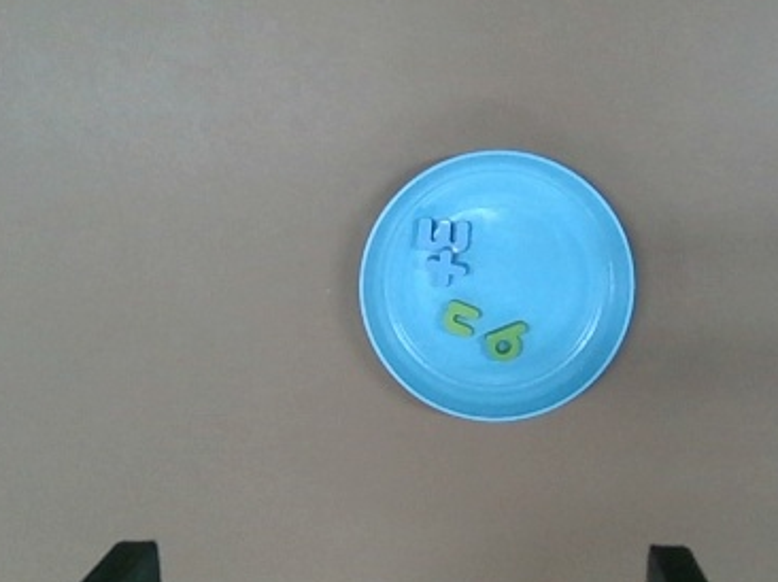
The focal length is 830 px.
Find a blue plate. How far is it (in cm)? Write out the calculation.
Pixel: (566, 260)
Edge pixels: (358, 286), (634, 286)
Apparent size = 634 - 358 = 276 px
Real size ~ 20.1 cm
Distance from the camera = focal length * real size / apparent size = 830 * 20.1 / 276 = 60.4 cm
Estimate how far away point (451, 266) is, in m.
0.62
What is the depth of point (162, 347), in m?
0.62
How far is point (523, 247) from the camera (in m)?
0.62
